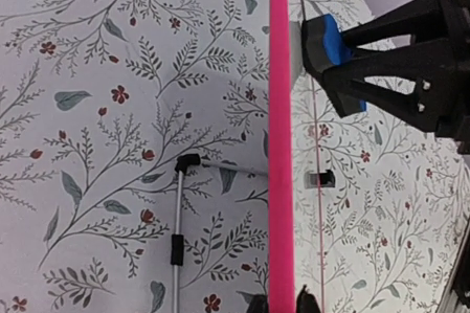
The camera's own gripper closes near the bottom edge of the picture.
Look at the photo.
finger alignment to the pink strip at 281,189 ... left 0.1 cm, up 3.4 cm
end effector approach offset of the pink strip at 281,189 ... 1.1 cm
